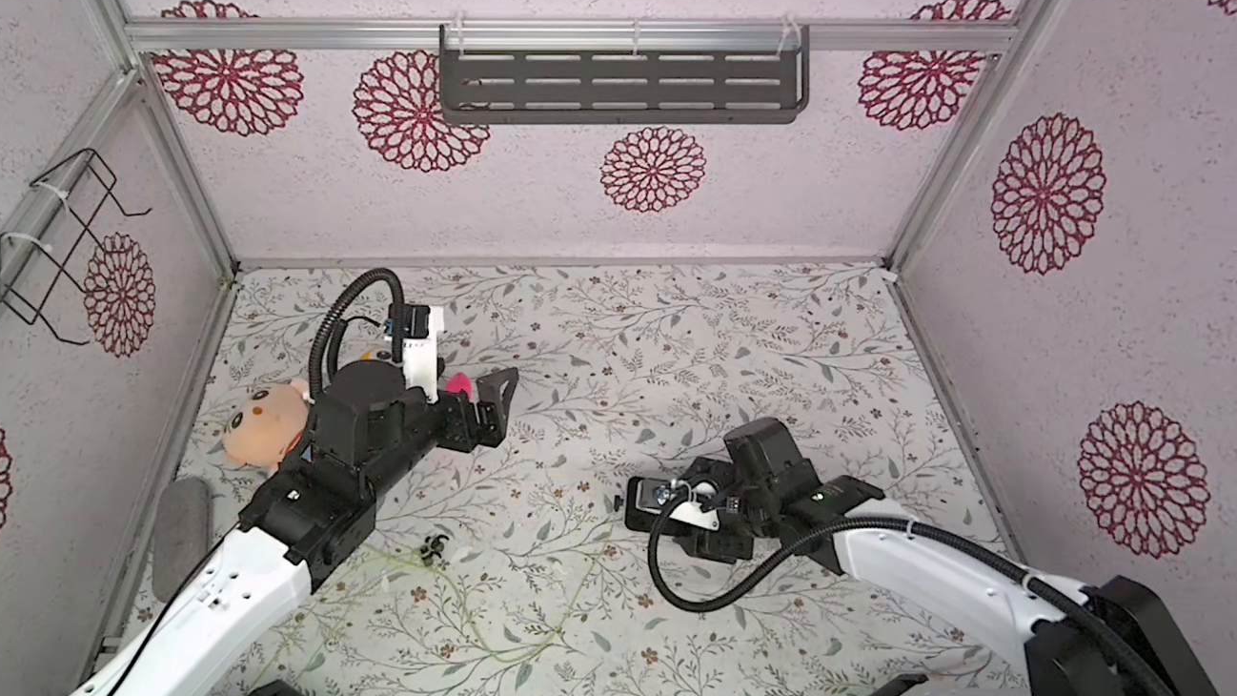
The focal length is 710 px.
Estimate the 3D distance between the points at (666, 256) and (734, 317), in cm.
18.3
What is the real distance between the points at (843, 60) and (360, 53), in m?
0.680
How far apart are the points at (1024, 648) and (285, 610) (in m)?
0.496
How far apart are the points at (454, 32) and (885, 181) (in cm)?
73.6
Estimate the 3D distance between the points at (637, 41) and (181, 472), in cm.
85.7
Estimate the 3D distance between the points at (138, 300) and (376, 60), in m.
0.485
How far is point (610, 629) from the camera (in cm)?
85.2
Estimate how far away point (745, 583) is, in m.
0.634
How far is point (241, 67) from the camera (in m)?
0.995
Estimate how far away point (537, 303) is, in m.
1.187
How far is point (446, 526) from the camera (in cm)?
93.4
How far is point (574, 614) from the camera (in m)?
0.861
